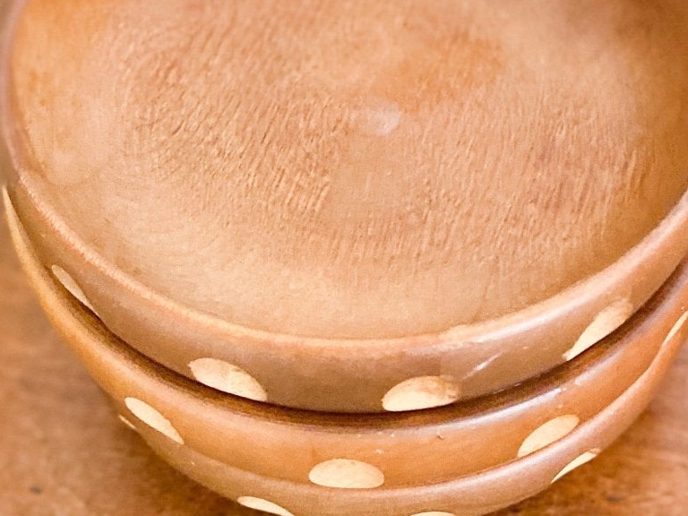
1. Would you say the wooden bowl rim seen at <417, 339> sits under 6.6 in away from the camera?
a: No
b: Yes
a
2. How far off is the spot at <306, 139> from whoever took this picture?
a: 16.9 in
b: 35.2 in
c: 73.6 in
a
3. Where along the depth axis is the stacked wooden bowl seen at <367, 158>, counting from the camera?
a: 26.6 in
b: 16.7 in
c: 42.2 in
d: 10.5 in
b
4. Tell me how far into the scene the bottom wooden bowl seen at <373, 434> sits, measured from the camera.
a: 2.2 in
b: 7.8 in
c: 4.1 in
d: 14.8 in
d
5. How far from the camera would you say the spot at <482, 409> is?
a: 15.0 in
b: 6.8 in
a
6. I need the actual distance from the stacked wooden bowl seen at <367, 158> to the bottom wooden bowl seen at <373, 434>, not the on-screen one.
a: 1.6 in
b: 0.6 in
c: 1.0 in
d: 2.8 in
d
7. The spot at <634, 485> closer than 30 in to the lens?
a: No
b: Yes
b
